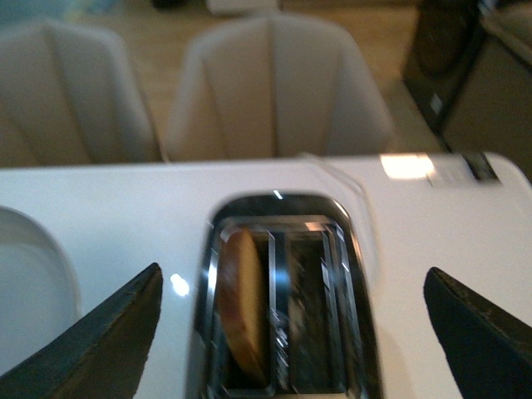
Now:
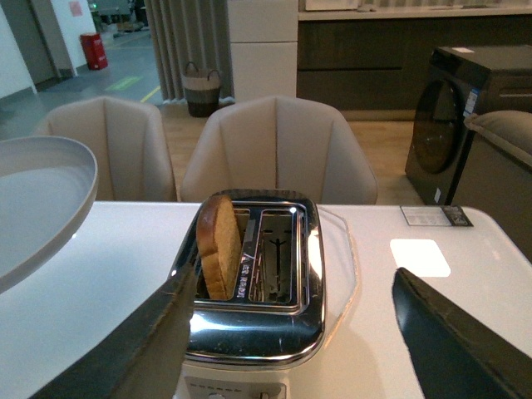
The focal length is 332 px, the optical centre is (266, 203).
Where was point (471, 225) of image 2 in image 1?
[499, 182]
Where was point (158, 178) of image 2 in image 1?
[136, 129]
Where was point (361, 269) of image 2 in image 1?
[382, 247]
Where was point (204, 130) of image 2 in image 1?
[184, 66]
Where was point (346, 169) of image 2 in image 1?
[357, 110]
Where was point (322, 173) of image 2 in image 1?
[327, 113]
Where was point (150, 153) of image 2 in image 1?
[121, 99]
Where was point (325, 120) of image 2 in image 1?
[333, 48]
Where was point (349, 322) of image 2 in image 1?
[374, 317]
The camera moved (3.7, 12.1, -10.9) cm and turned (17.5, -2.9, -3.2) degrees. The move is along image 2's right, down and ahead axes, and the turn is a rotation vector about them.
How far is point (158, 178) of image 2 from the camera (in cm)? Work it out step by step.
Same point in image 1: (136, 129)
Lens distortion: small
Without the rotation = (136, 129) rotated by (-17.5, 2.9, 3.2) degrees = (159, 226)
Disparity in y = 226 - 178 = 48 px
Pixels from centre = 226 - 203 = 23 px
Depth = (focal length · move down - pixels from centre · move ahead) / disparity = (332 · 12.1 - 23 · (-10.9)) / 48 = (4017.2 - (-250.7)) / 48 = 4267.9 / 48 = 88.9 cm
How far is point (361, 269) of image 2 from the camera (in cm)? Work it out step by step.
Same point in image 1: (382, 247)
Lens distortion: small
Without the rotation = (382, 247) rotated by (-17.5, 2.9, 3.2) degrees = (408, 368)
Disparity in y = 368 - 269 = 99 px
Pixels from centre = 368 - 203 = 165 px
Depth = (focal length · move down - pixels from centre · move ahead) / disparity = (332 · 12.1 - 165 · (-10.9)) / 99 = (4017.2 - (-1798.5)) / 99 = 5815.7 / 99 = 58.7 cm
